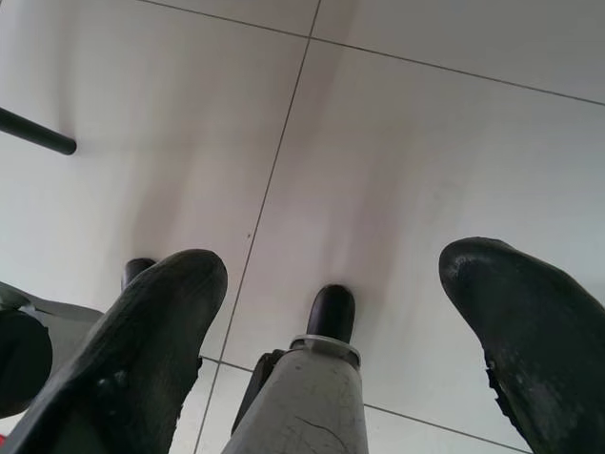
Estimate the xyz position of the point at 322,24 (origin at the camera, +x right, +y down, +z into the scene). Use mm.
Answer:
(36, -367, 698)

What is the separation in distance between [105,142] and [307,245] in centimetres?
41.0

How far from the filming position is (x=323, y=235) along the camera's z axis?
0.653 meters

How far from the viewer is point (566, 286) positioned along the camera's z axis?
0.231 ft

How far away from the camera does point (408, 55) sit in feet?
2.241

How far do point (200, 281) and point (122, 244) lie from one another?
0.665 m

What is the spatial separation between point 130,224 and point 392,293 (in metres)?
0.463

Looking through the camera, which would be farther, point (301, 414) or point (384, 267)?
point (384, 267)

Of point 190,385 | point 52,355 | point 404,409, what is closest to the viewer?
point 190,385

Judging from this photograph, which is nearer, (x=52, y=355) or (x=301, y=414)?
(x=301, y=414)

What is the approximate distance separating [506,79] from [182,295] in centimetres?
75.3

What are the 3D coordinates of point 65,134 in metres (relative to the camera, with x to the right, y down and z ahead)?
(-0.433, -0.169, 0.704)

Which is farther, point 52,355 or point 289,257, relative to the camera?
point 289,257

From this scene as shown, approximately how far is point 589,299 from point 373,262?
1.904 ft

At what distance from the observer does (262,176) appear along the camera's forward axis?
0.674 meters

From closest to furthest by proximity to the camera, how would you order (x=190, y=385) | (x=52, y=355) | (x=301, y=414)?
(x=190, y=385), (x=301, y=414), (x=52, y=355)

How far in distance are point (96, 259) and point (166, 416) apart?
2.321ft

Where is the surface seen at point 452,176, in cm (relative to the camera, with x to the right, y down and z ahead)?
(25.2, -8.5, 65.6)

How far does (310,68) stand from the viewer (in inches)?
27.28

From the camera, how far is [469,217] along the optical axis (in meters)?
0.645

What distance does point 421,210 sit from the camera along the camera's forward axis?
0.650m

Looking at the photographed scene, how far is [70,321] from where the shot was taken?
389 mm

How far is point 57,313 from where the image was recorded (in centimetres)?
38.4
